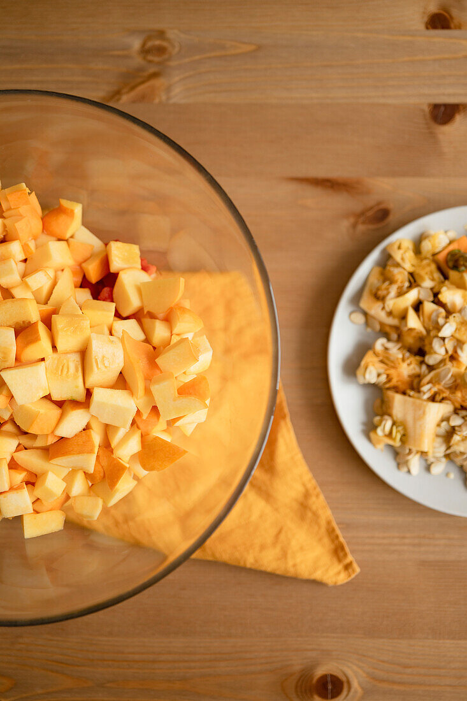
<question>distance from camera to the orange cloth napkin at <223, 455>? Tell me briefly.</question>
<answer>Estimated at 470 mm.</answer>
